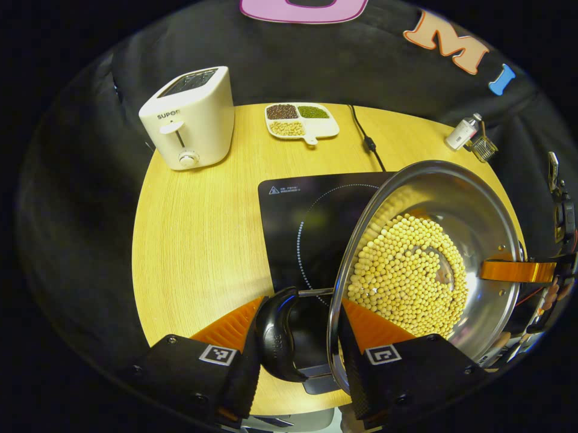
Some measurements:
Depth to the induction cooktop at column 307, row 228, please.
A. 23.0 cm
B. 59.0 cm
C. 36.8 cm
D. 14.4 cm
A.
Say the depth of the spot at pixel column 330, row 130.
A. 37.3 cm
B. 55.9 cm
A.
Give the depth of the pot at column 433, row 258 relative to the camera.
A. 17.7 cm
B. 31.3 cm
A.
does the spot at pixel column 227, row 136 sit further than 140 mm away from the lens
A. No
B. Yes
B.
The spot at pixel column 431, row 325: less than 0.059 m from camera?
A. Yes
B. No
B.
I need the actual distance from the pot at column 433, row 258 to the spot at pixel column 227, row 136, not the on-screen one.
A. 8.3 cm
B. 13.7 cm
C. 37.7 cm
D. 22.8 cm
C.
